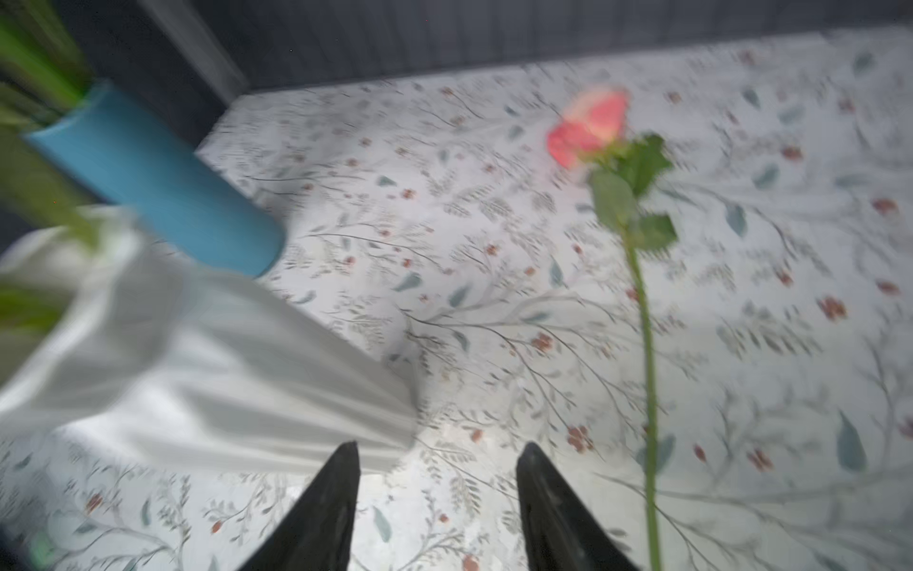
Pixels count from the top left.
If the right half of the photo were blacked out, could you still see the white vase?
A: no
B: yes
B
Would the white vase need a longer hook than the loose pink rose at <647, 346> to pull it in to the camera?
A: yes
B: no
B
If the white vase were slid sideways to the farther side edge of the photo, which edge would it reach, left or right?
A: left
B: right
B
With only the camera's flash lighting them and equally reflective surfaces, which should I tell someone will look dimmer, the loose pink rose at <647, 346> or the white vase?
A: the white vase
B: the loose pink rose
B
